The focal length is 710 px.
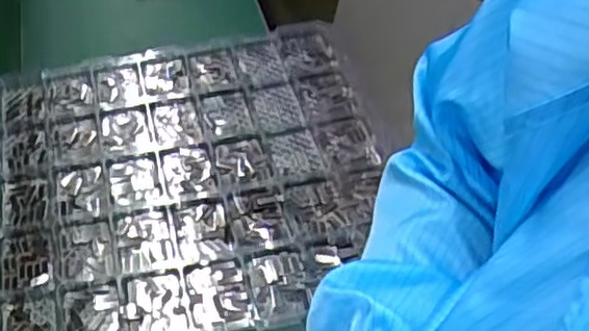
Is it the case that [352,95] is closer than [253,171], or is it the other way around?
[253,171]

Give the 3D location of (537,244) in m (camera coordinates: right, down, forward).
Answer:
(0.096, 0.032, 0.307)

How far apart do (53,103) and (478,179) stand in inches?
29.26

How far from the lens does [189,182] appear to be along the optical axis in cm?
89.8

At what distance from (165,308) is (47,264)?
0.156 meters

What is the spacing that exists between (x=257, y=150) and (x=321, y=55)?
0.682 feet

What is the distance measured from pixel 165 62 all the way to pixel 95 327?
1.474ft

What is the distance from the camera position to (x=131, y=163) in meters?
0.918

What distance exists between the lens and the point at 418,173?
459mm

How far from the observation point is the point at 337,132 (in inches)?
38.39

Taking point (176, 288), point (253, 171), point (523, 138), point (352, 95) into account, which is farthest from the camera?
point (352, 95)

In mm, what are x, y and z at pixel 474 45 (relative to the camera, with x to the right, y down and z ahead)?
(87, -59, 377)

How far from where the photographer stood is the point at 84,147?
36.70 inches

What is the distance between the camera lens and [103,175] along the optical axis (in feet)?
2.962

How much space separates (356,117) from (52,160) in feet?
1.362

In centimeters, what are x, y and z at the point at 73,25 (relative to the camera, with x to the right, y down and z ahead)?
(-45.2, -28.9, 141.1)

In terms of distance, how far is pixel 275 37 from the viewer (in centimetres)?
108.4

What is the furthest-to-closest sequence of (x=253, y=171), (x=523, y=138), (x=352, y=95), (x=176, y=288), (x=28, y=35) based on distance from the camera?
1. (x=28, y=35)
2. (x=352, y=95)
3. (x=253, y=171)
4. (x=176, y=288)
5. (x=523, y=138)

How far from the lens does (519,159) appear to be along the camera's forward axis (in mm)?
308

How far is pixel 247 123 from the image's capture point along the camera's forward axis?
3.200ft

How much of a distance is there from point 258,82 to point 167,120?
0.149 meters

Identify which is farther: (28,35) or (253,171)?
(28,35)
